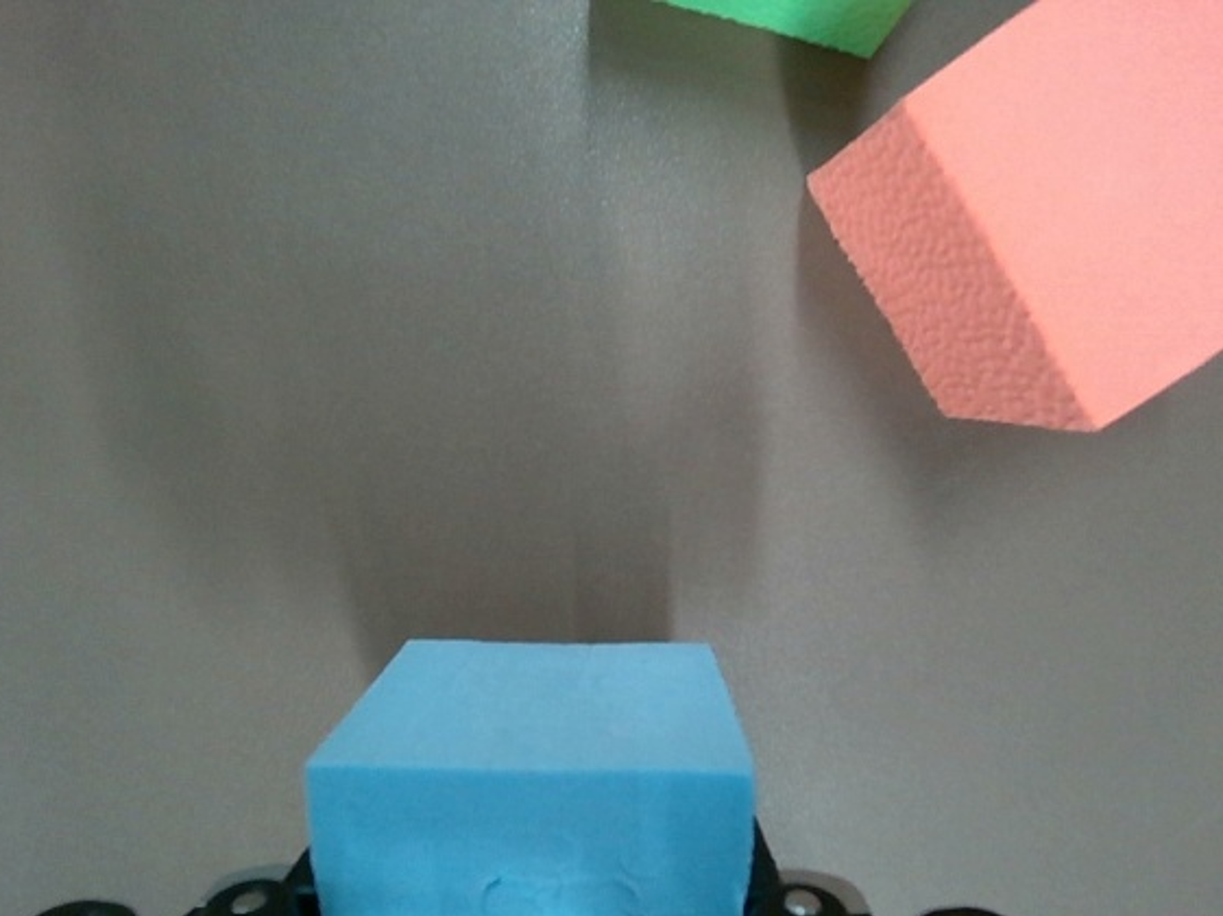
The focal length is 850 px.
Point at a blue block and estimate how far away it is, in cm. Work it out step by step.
Position in the image: (535, 808)
Edges: (312, 844), (751, 844)
Span in pixels = 751 - 312 = 439 px
True span ~ 5.5 cm
Depth = focal length * true span / span in pixels = 850 * 5.5 / 439 = 10.6 cm
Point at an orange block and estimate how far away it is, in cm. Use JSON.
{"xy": [1062, 219], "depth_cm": 12.6}
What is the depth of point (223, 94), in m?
0.175
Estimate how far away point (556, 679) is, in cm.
13.9
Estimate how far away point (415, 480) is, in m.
0.190
